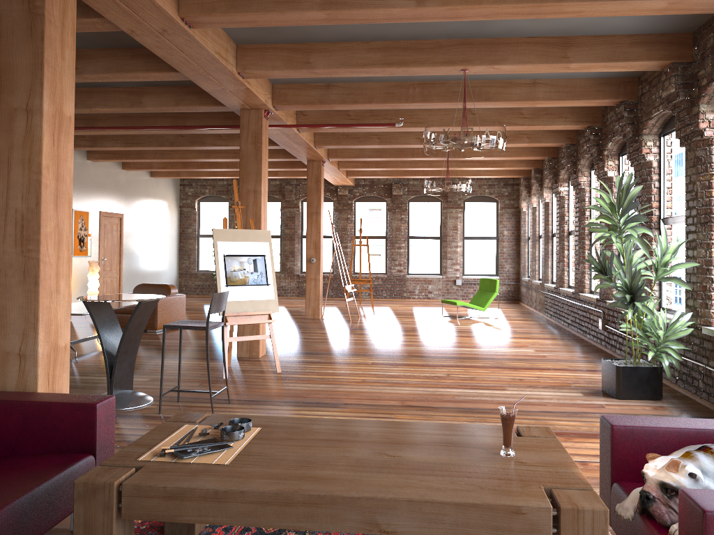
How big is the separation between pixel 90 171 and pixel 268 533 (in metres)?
11.4

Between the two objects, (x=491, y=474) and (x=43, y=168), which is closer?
(x=491, y=474)

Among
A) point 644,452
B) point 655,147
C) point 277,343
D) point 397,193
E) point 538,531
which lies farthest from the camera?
point 397,193

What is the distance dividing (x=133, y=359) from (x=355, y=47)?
11.8ft

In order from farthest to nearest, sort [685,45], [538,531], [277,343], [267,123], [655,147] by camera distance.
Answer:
[277,343] > [267,123] > [655,147] > [685,45] > [538,531]

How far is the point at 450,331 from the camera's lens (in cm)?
1037

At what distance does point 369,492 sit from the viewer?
6.60 ft

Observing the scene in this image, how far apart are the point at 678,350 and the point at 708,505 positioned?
15.6ft

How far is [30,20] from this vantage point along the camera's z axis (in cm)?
327

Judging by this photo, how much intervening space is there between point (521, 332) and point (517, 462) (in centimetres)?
828

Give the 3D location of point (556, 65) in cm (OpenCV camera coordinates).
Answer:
(190, -165, 589)

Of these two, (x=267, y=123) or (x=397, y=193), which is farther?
(x=397, y=193)

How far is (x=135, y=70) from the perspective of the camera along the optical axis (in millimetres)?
6292

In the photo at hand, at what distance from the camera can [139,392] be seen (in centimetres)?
540

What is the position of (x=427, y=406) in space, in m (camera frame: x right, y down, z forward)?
(0.61, 1.45, 5.33)

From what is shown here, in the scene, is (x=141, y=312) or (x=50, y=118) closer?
(x=50, y=118)

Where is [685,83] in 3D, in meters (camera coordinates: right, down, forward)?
(3.04, -1.44, 5.72)

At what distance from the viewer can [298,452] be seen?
2407 millimetres

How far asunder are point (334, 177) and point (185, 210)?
499 cm

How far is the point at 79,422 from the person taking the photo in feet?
9.70

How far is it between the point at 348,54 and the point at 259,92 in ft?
4.68

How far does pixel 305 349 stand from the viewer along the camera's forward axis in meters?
8.32

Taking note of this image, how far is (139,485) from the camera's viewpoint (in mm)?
2067
